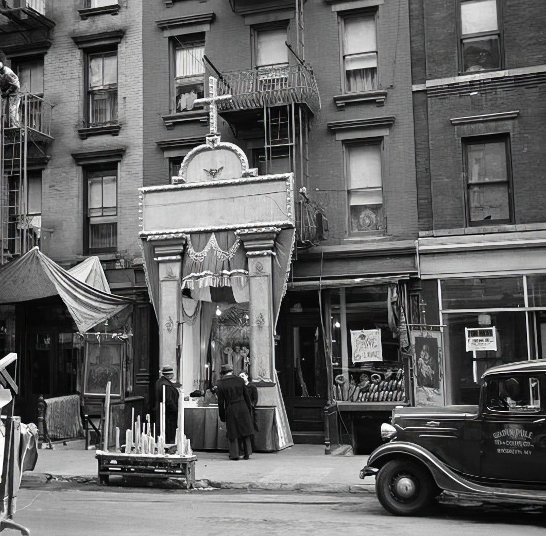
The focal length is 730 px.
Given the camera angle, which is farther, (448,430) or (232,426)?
(232,426)

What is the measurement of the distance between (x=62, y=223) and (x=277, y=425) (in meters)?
8.42

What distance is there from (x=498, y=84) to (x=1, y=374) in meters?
13.4

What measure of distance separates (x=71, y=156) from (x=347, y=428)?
1018 cm

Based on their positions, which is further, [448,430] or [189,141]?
[189,141]

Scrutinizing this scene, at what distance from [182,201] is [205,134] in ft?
8.66

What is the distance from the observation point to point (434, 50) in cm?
1700

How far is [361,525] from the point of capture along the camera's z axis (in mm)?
8438

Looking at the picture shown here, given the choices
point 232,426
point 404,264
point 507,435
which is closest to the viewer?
point 507,435

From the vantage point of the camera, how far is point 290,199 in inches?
616

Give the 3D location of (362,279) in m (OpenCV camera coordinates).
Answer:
(2.00, 0.25, 16.31)

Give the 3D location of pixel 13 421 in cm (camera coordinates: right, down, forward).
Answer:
(-233, 138, 655)

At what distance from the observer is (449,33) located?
16953 millimetres

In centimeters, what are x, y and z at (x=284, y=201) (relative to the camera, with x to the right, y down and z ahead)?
(24, -144, 1573)

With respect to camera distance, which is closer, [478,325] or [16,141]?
[478,325]

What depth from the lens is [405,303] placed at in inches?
642

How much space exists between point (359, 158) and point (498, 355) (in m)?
5.62

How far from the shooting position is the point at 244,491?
11422 mm

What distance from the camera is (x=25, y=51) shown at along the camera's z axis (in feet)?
66.3

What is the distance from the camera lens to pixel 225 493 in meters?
11.2

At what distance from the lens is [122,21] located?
1959cm

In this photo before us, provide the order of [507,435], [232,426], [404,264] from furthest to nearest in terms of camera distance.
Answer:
[404,264]
[232,426]
[507,435]

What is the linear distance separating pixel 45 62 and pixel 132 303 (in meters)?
7.43
